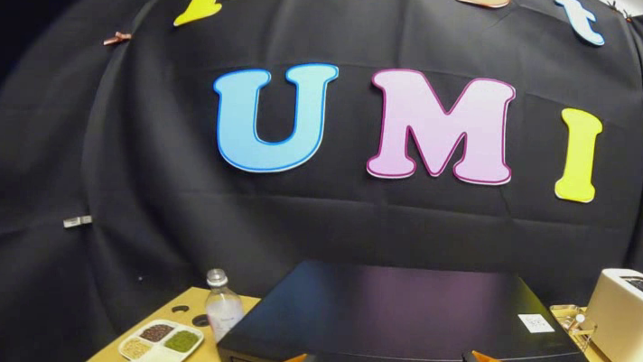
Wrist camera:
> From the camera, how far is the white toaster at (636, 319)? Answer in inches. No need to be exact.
8 inches.
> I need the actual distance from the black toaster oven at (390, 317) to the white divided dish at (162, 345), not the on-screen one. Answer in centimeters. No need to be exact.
44 centimeters.
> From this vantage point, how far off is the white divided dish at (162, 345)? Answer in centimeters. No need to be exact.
40 centimeters.
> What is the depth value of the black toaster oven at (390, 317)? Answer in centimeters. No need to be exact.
24 centimeters.
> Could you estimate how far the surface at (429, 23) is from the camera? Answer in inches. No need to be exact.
26 inches.
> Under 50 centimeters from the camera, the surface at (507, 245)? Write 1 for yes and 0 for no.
0
